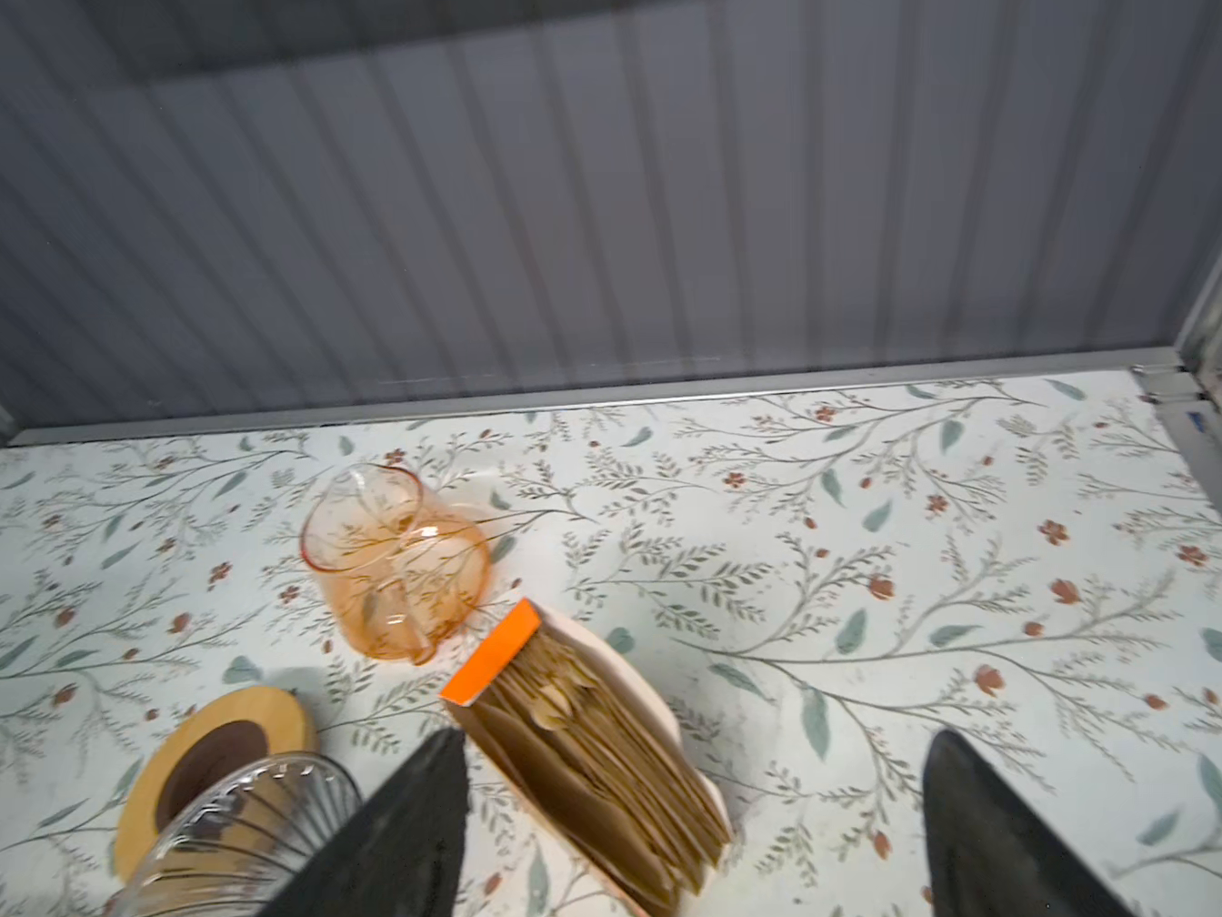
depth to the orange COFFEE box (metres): 0.267
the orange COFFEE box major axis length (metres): 0.155
